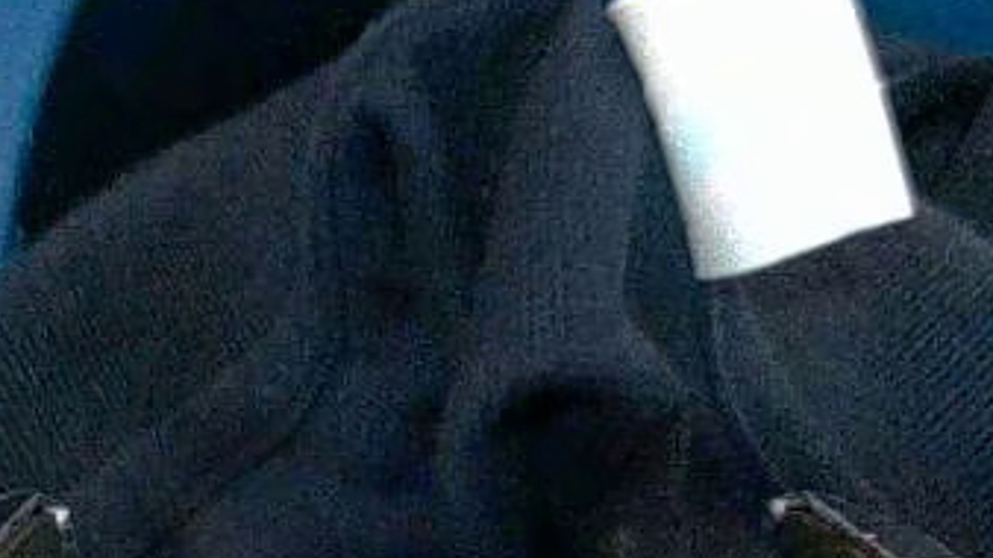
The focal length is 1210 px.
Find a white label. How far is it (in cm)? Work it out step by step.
Location: (744, 39)
Opposite edges: (662, 132), (874, 62)
Apparent size = √((874 - 662)² + (132 - 62)²) = 223 px
Real size ≈ 2.4 cm
Depth = focal length × real size / apparent size = 1210 × 2.4 / 223 = 13.0 cm
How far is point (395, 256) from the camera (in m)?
0.138
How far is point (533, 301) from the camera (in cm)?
11.9
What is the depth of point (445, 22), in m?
0.137
